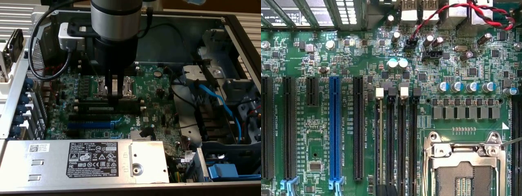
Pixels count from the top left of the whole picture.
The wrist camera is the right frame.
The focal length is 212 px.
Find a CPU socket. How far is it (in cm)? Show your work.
Location: (465, 182)
Opposite edges: (422, 180), (505, 180)
Apparent span = 505 - 422 = 83 px
Real span ≈ 7.8 cm
Distance from the camera = focal length × real span / apparent span = 212 × 7.8 / 83 = 19.9 cm
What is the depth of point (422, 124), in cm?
19.3
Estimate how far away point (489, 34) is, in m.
0.180
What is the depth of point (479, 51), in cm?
19.2
